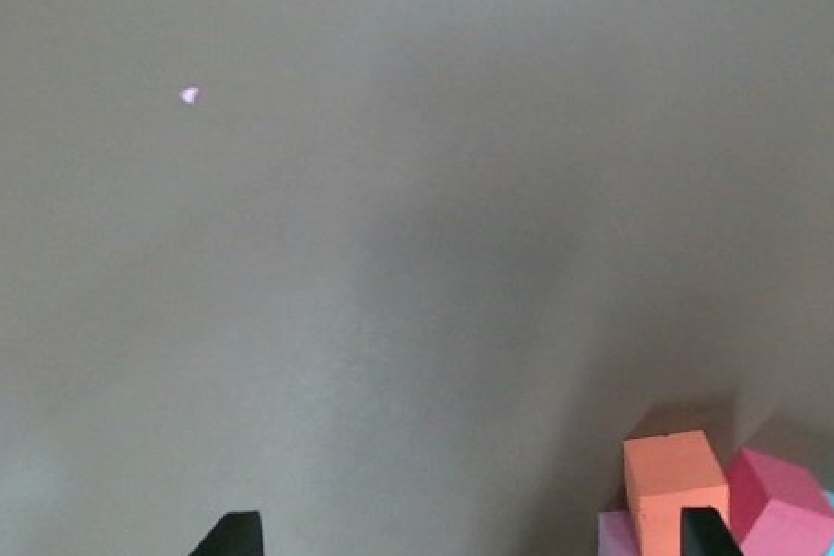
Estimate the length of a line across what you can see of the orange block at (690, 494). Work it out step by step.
Actual span ≈ 6.3 cm
Opposite edges: (630, 503), (726, 490)
Span in pixels = √((726 − 630)² + (503 − 490)²) = 97 px
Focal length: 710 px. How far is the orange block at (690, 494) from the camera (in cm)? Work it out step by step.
Distance = focal length × actual span ÷ span in pixels = 710 × 6.3 ÷ 97 = 46.1 cm
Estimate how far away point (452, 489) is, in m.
0.52
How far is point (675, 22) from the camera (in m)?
0.42
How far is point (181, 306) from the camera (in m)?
0.46
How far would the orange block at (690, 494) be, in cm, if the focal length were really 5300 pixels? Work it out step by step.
Distance = focal length × actual span ÷ span in pixels = 5300 × 6.3 ÷ 97 = 344.2 cm
